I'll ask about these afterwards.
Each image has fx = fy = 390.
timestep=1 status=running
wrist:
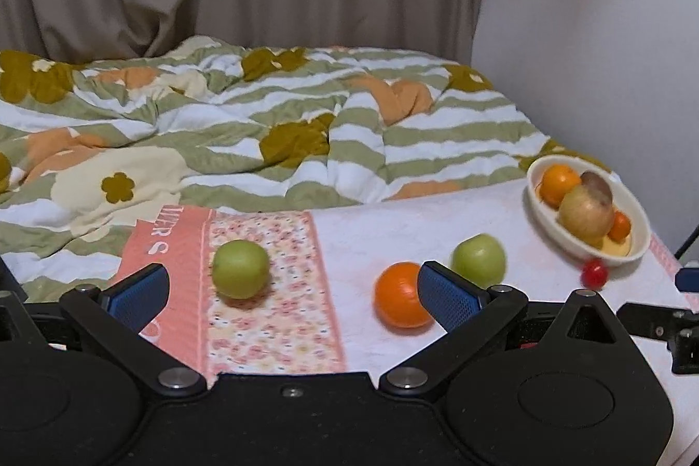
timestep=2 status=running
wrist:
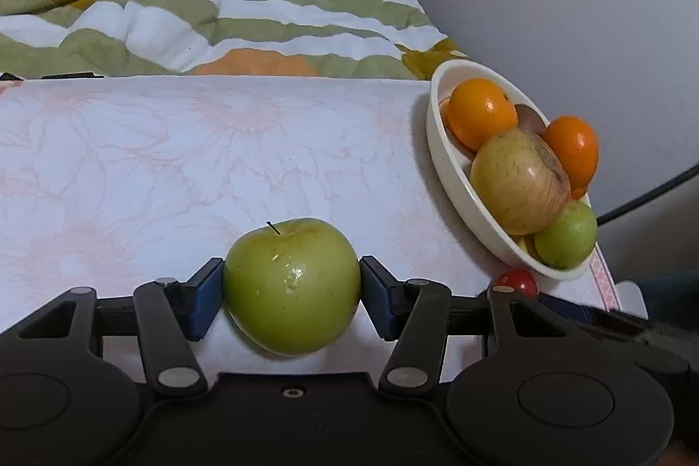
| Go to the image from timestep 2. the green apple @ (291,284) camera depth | 124 mm. |
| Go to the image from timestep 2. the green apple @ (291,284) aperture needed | 50 mm. |
